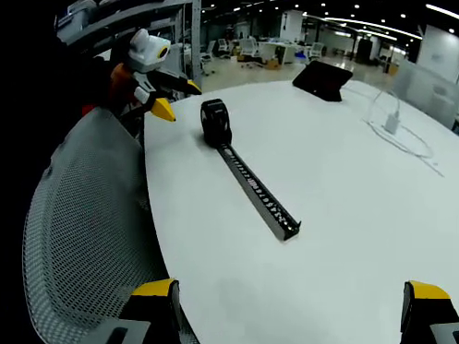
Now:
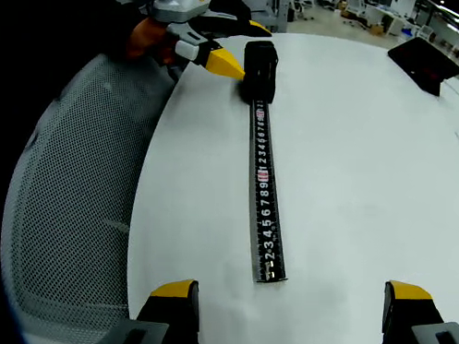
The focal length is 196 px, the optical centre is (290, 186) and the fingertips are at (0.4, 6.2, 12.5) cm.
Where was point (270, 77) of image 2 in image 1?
[226, 127]
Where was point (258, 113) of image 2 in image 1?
[226, 152]
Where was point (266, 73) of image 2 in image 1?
[221, 122]
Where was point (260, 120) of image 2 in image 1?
[231, 155]
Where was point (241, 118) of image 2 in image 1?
[213, 159]
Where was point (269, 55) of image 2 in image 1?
[222, 110]
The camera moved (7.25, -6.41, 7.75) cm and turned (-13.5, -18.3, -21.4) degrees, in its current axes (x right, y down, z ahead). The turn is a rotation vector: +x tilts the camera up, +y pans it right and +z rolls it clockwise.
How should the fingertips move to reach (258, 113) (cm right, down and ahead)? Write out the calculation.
Match in image 1: (226, 152)
Lens distortion: small
Without the rotation = (226, 152) rotated by (13.5, 18.3, 21.4) degrees = (313, 94)
Disparity in x = 313 − 258 = 55 px
Pixels from centre = 313 − 290 = 23 px
Depth = (focal length × move right − pixels from centre × move ahead) ÷ disparity = (196 × 7.25 − 23 × 7.75) ÷ 55 = (1421 − 178.25) ÷ 55 = 1242.75 ÷ 55 = 22.6 cm
Right of the camera ≈ -4.0 cm
Down from the camera ≈ -8.9 cm
From the fingertips = (right, down, depth) − fingertips = (-4.0, -8.9, 22.6) − (0.4, 6.2, 12.5) = (-4.4, -15.1, 10.1) cm
Would the fingertips close on that exact spot? no
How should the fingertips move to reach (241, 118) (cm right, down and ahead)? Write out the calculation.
Match in image 1: (213, 159)
Lens distortion: small
Without the rotation = (213, 159) rotated by (13.5, 18.3, 21.4) degrees = (299, 98)
Disparity in x = 299 − 241 = 58 px
Pixels from centre = 299 − 290 = 9 px
Depth = (focal length × move right − pixels from centre × move ahead) ÷ disparity = (196 × 7.25 − 9 × 7.75) ÷ 58 = (1421 − 69.75) ÷ 58 = 1351.25 ÷ 58 = 23.3 cm
Right of the camera ≈ -6.3 cm
Down from the camera ≈ -8.7 cm
From the fingertips = (right, down, depth) − fingertips = (-6.3, -8.7, 23.3) − (0.4, 6.2, 12.5) = (-6.7, -14.9, 10.8) cm
Would the fingertips close on that exact spot? no
